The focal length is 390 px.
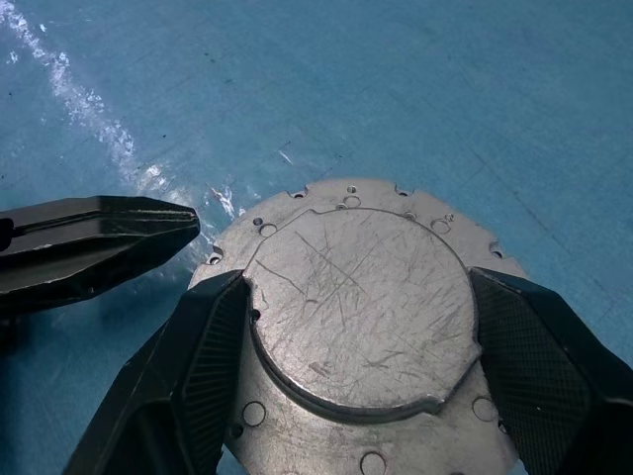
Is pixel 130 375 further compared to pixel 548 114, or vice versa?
pixel 548 114

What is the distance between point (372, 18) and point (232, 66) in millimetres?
85

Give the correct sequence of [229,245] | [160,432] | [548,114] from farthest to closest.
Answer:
[548,114]
[229,245]
[160,432]

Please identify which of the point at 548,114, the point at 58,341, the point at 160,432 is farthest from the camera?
the point at 548,114

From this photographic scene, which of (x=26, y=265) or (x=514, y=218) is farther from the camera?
(x=514, y=218)

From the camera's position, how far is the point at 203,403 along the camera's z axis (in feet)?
0.227

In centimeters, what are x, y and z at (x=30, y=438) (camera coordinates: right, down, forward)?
(-9.9, 7.0, 13.5)

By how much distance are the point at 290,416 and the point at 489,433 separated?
0.134 ft

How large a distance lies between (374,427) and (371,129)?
0.464ft

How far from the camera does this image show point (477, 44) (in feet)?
0.681

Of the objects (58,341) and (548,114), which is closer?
(58,341)

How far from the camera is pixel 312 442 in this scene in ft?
0.257

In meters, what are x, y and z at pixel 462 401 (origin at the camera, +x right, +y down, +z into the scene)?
(0.032, 0.035, 0.083)

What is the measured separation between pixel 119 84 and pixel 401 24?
160 mm

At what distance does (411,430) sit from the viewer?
0.079 m

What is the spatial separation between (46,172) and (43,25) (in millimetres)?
119

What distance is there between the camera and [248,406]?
0.084 meters

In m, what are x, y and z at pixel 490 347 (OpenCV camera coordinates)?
(0.039, 0.024, 0.086)

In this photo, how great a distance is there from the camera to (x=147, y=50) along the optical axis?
0.730ft

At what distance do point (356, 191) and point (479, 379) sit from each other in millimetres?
60

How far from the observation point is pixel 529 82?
0.633 ft

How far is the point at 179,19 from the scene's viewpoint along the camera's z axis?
23.3 cm

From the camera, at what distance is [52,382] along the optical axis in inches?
5.61
